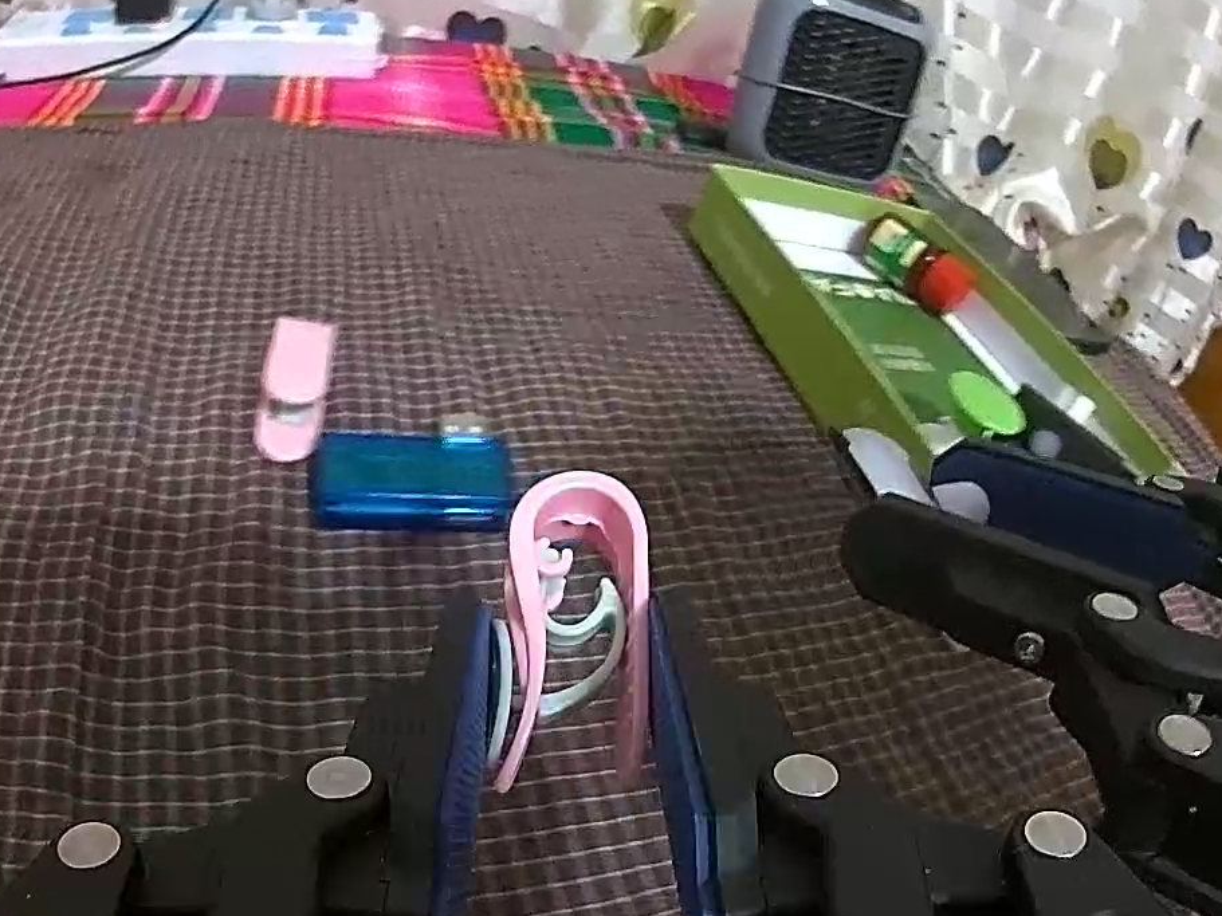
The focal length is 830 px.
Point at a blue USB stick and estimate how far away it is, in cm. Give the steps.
Pixel: (416, 478)
Edges: (309, 476), (514, 479)
Size in pixels = sqrt((514 - 309)^2 + (479 - 476)^2) = 205 px
True size: about 5.3 cm
Distance = focal length * true size / size in pixels = 830 * 5.3 / 205 = 21.5 cm
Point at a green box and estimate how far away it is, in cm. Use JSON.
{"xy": [775, 283], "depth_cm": 31.0}
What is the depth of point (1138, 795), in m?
0.064
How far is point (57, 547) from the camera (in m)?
0.176
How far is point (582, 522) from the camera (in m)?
0.121
